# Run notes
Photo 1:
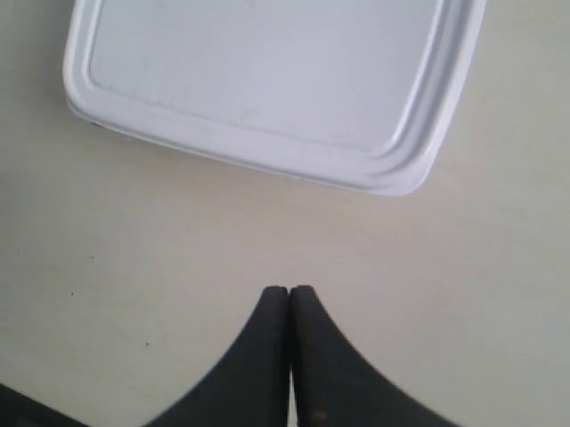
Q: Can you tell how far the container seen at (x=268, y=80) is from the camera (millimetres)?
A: 207 mm
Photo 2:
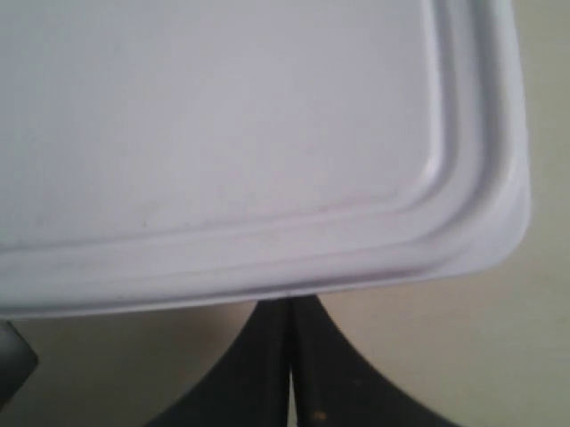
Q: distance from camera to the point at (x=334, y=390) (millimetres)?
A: 70 mm
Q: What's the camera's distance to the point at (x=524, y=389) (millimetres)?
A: 130 mm
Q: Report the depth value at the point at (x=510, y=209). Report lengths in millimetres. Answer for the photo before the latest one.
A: 222 mm
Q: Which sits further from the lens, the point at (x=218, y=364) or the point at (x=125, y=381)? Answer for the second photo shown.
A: The point at (x=125, y=381)
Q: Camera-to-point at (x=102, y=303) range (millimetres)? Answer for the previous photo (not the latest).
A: 289 mm
